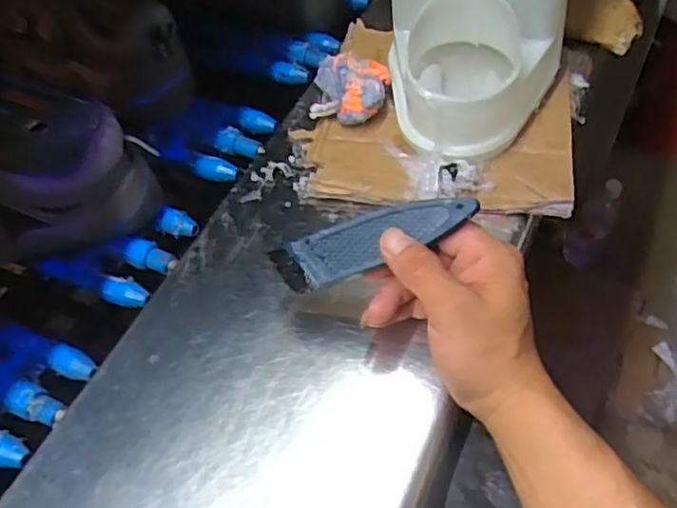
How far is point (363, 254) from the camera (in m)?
0.377
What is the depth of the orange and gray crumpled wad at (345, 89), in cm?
52.3
